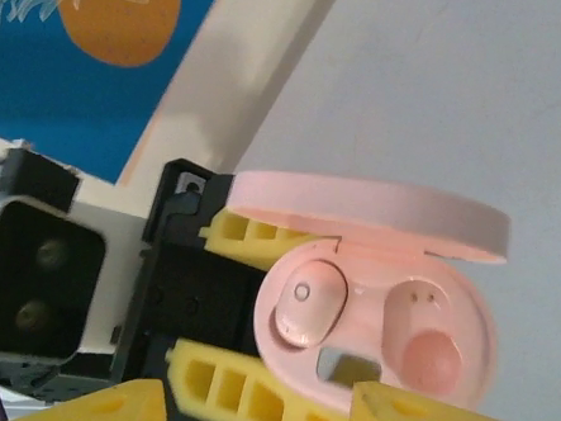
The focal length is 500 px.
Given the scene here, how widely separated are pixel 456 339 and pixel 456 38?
48.4 centimetres

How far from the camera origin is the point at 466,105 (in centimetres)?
48.8

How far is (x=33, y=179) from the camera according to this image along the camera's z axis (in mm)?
148

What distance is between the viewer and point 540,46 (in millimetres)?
456

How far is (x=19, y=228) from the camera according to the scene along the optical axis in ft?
0.436

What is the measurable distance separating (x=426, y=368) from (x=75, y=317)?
10.0cm

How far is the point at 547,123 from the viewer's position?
426 mm

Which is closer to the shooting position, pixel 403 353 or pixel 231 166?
pixel 403 353

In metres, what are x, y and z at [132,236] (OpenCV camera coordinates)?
(-0.056, 0.010, 0.186)

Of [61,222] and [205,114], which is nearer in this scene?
[61,222]

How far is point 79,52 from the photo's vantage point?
613 mm

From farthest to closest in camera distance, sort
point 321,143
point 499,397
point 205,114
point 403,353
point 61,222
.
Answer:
point 205,114
point 321,143
point 499,397
point 61,222
point 403,353

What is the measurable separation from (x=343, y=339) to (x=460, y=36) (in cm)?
48.4

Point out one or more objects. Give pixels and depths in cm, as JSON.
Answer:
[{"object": "pink charging case", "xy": [381, 327], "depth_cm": 11.8}]

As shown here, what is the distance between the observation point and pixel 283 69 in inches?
29.65

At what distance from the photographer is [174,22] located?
65.9 centimetres

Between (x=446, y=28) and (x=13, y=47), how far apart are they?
1.615ft

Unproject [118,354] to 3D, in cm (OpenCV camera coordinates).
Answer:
(-5.4, 4.8, 16.0)
